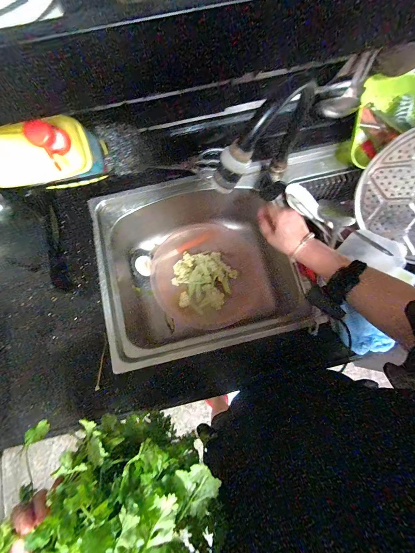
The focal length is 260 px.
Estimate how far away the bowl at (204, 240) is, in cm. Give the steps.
Opposite edges: (149, 279), (269, 279)
Real span ~ 35.9 cm
Span in pixels = 269 - 149 = 120 px
Depth = focal length * real span / span in pixels = 260 * 35.9 / 120 = 77.8 cm
